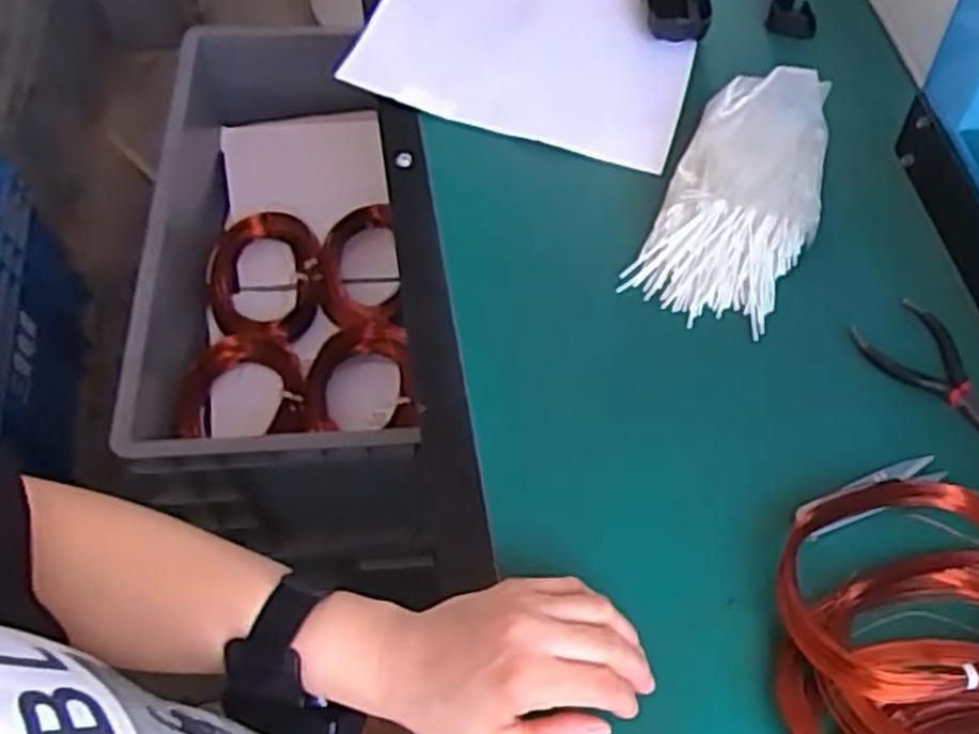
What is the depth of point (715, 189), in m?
0.56
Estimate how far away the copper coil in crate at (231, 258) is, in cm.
96.4
